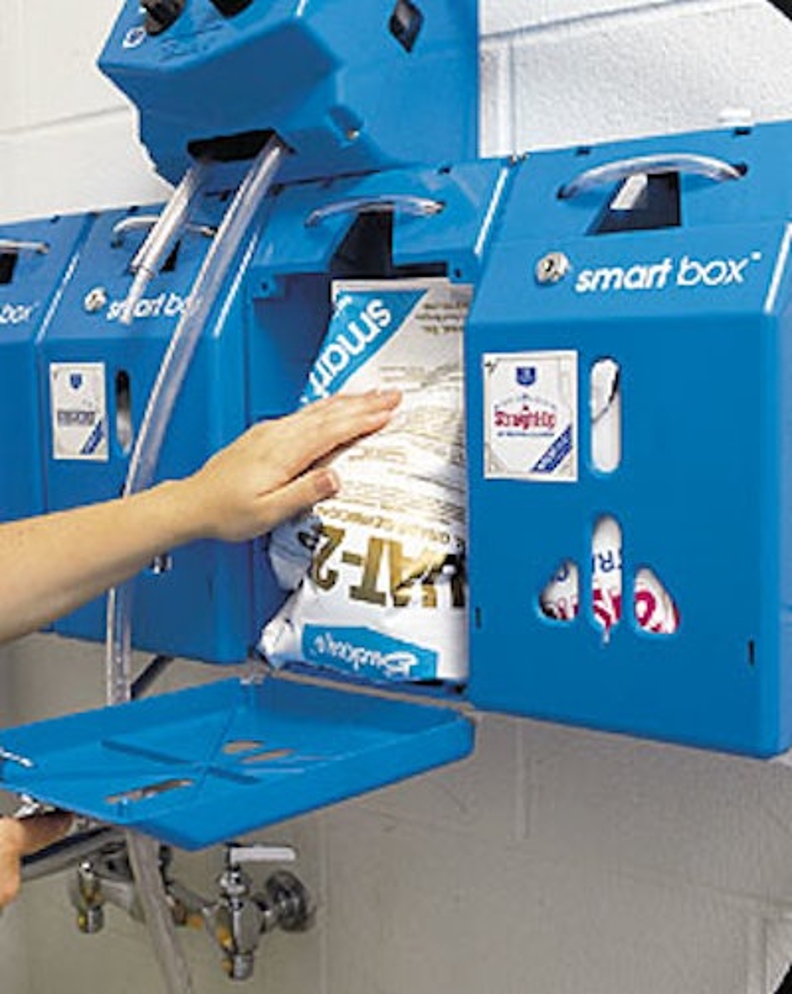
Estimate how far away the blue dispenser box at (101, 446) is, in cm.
106.5
